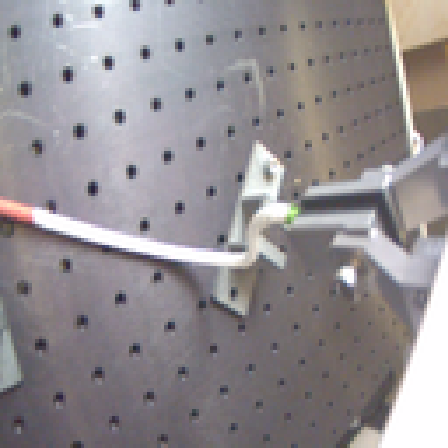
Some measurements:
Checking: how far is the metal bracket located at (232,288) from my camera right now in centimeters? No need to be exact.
25 cm
